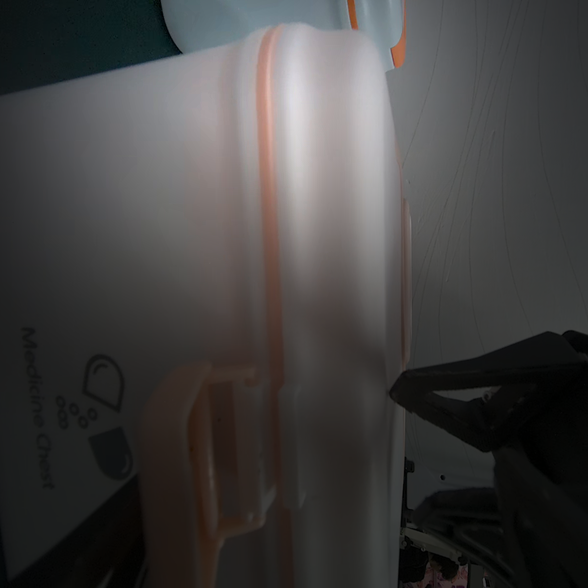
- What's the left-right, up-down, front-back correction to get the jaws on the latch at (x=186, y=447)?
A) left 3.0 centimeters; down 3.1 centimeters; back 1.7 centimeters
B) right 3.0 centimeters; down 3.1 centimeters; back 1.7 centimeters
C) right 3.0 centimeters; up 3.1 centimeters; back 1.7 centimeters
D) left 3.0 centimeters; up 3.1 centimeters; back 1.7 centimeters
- D)
